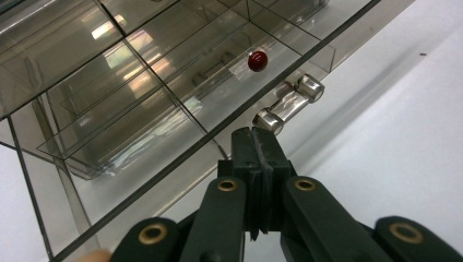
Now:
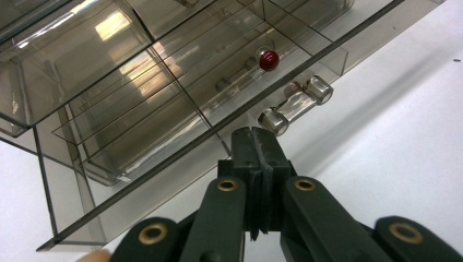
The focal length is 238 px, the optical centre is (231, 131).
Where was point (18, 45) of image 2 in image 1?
out of view
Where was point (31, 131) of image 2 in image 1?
[5, 122]
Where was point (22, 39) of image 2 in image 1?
out of view
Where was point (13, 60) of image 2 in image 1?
out of view
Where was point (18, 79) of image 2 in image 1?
out of view
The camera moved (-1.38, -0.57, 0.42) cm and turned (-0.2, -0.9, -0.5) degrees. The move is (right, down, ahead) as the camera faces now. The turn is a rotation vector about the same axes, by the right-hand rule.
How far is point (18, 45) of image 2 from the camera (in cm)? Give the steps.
Match in image 1: out of view, so can't triangulate
Estimated depth ≈ 9.0 cm
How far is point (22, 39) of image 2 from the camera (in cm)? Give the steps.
Match in image 1: out of view, so can't triangulate
Estimated depth ≈ 8.9 cm
